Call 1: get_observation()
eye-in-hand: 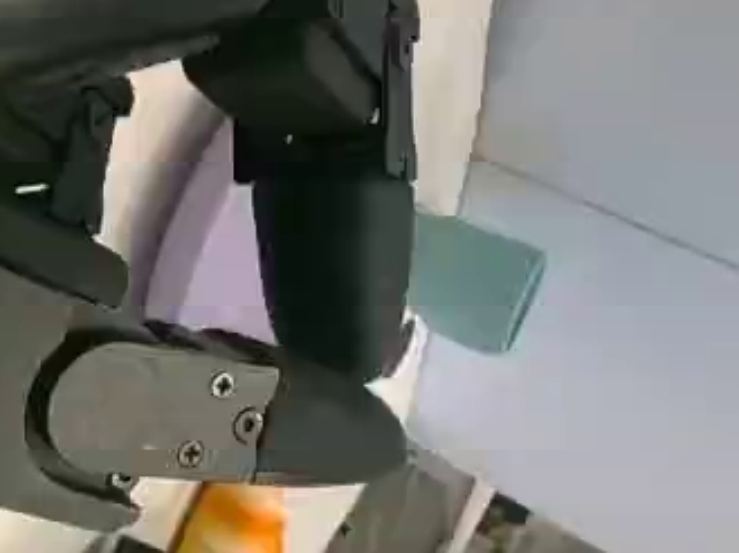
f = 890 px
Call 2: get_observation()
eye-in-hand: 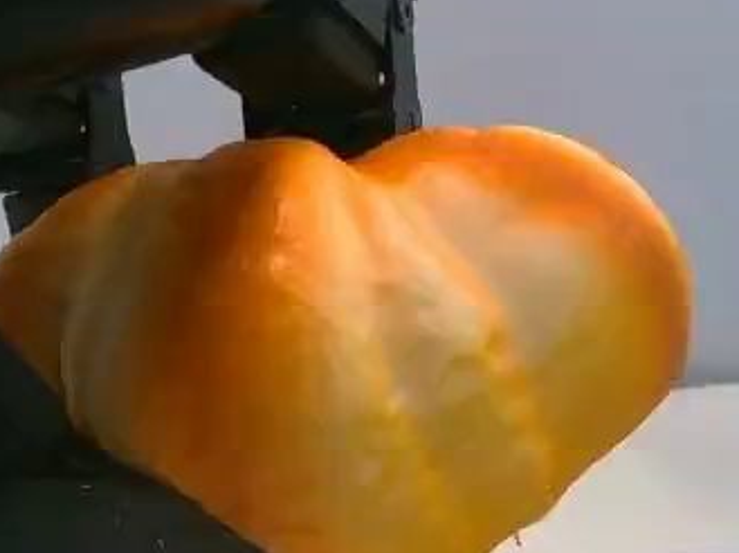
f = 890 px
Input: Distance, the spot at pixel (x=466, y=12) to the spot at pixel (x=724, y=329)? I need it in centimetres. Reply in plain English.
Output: Straight-line distance, the spot at pixel (x=466, y=12) to the spot at pixel (x=724, y=329): 21.6 centimetres.
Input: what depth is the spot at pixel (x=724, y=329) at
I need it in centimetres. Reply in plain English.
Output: Along the camera's viewing axis, the spot at pixel (x=724, y=329) is 48.3 centimetres out.
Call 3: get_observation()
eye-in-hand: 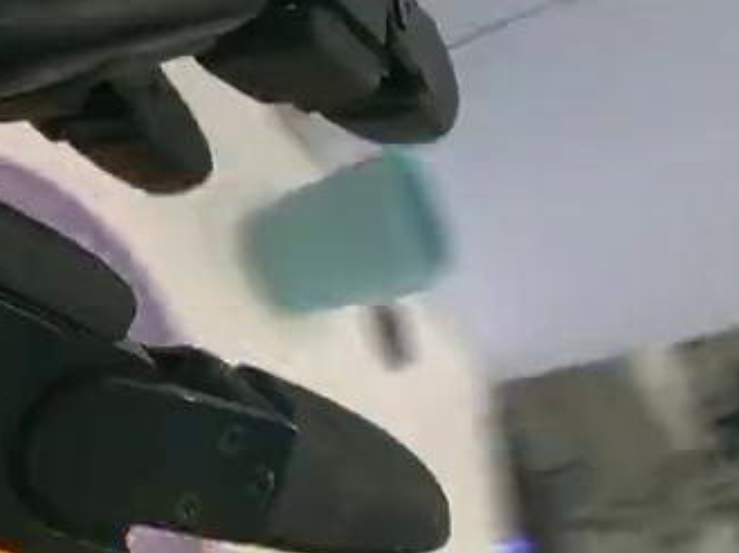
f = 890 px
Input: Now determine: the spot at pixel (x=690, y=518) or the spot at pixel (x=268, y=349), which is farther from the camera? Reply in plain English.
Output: Out of the spot at pixel (x=690, y=518) and the spot at pixel (x=268, y=349), the one further from the camera is the spot at pixel (x=690, y=518).
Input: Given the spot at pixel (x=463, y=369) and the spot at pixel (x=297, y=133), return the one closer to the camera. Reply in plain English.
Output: Weighing the spot at pixel (x=463, y=369) against the spot at pixel (x=297, y=133) for camera distance, the nearer is the spot at pixel (x=297, y=133).
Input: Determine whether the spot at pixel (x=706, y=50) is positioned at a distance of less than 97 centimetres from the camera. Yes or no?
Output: Yes
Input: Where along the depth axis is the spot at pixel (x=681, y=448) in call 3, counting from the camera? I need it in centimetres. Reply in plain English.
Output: The camera sees the spot at pixel (x=681, y=448) in call 3 at a depth of 229.8 centimetres.
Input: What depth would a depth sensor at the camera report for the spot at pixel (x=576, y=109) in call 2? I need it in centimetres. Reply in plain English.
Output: Along the camera's viewing axis, the spot at pixel (x=576, y=109) in call 2 is 44.1 centimetres out.
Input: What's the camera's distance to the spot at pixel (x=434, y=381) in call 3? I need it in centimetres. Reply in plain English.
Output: The spot at pixel (x=434, y=381) in call 3 has a depth from the camera of 64.8 centimetres.
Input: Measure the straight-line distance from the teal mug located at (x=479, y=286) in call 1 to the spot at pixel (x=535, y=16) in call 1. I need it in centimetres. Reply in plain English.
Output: Between the teal mug located at (x=479, y=286) in call 1 and the spot at pixel (x=535, y=16) in call 1, the distance is 19.3 centimetres.
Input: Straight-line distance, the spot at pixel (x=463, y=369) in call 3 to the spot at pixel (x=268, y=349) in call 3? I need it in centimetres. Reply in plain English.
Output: The real-world distance between the spot at pixel (x=463, y=369) in call 3 and the spot at pixel (x=268, y=349) in call 3 is approximately 27.8 centimetres.
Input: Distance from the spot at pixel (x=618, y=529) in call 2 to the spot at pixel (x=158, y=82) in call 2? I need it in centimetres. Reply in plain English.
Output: The distance separating the spot at pixel (x=158, y=82) in call 2 and the spot at pixel (x=618, y=529) in call 2 is roughly 28.6 centimetres.
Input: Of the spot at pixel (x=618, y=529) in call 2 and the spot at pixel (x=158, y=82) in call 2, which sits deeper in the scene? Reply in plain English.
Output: Of the spot at pixel (x=618, y=529) in call 2 and the spot at pixel (x=158, y=82) in call 2, the one farther from the camera is the spot at pixel (x=158, y=82) in call 2.
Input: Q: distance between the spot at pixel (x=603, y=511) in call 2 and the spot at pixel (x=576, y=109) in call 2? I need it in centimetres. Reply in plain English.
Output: The distance separating the spot at pixel (x=603, y=511) in call 2 and the spot at pixel (x=576, y=109) in call 2 is roughly 19.3 centimetres.
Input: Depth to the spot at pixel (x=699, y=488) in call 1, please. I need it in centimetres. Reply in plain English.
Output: The spot at pixel (x=699, y=488) in call 1 appears at a camera distance of 77.6 centimetres.
